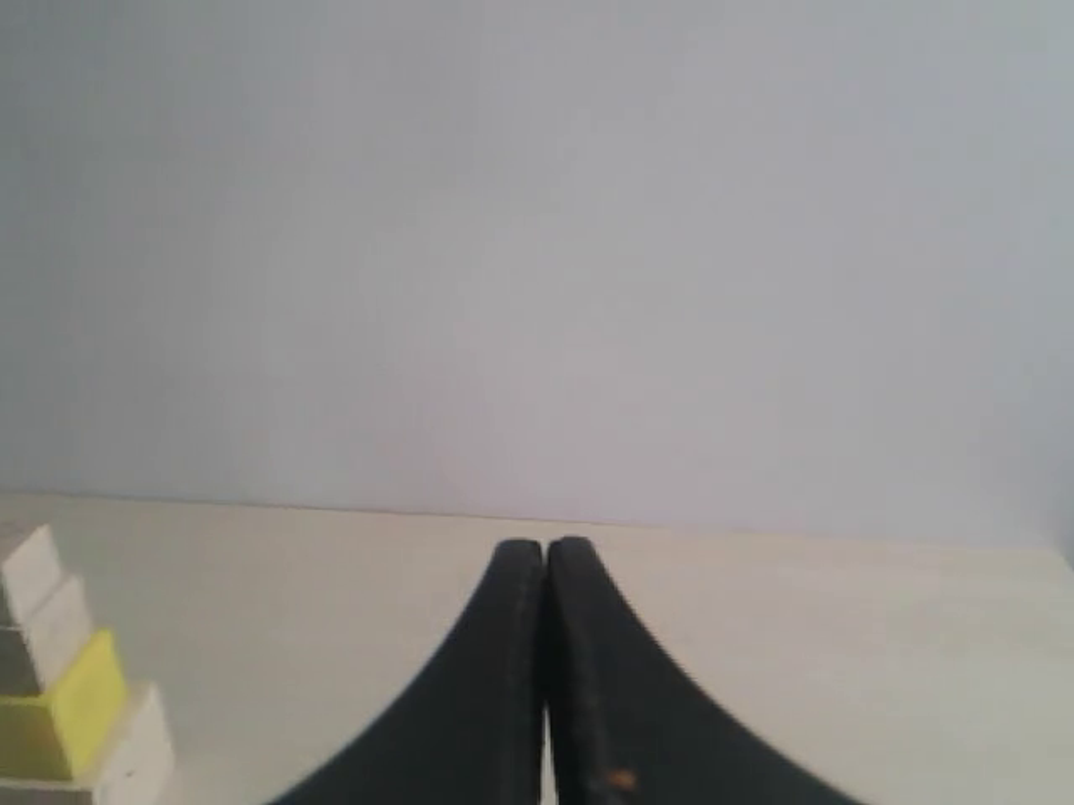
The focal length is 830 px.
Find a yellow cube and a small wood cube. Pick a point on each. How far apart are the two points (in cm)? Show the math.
Yellow cube: at (54, 730), depth ≈ 46.0 cm
Small wood cube: at (31, 571), depth ≈ 45.0 cm
Offset across the image ≈ 9.1 cm
Depth offset = 46.0 - 45.0 = 1.0 cm
Total distance = √(offset across the image² + depth offset²) = √(9.1² + 1.0²) = 9.2 cm
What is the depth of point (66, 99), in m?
0.685
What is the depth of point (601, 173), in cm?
65.3
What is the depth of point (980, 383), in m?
0.692
